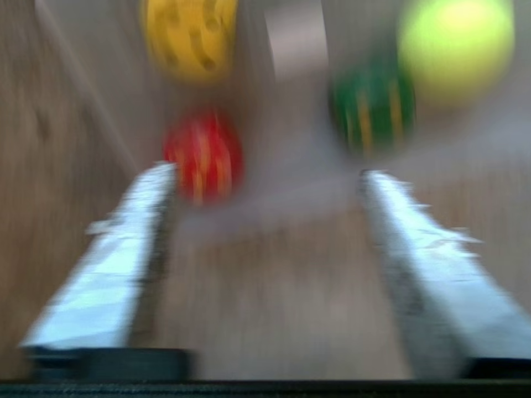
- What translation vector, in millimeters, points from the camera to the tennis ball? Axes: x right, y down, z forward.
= (127, -92, 212)
